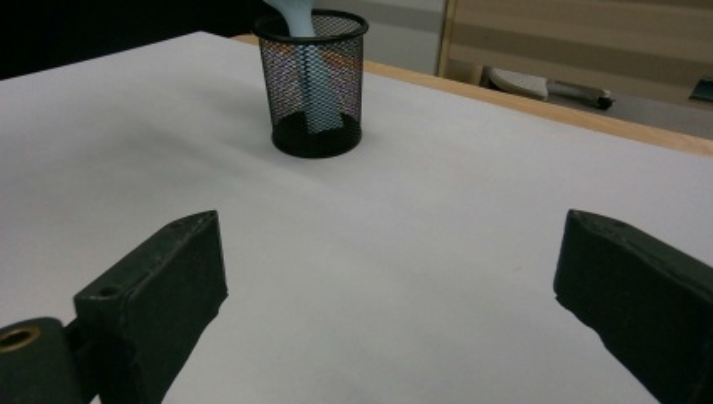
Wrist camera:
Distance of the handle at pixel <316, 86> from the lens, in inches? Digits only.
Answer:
10.8
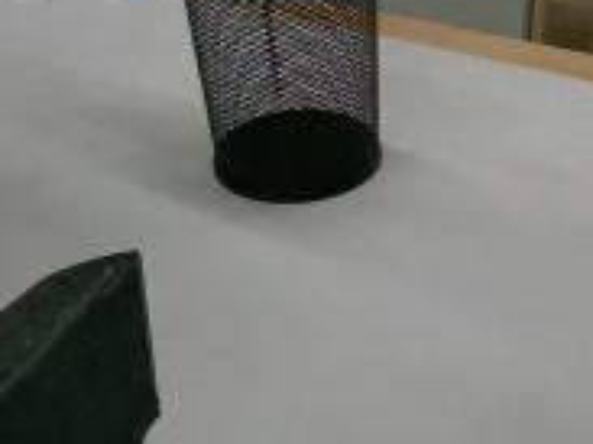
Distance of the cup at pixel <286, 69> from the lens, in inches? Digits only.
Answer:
11.5
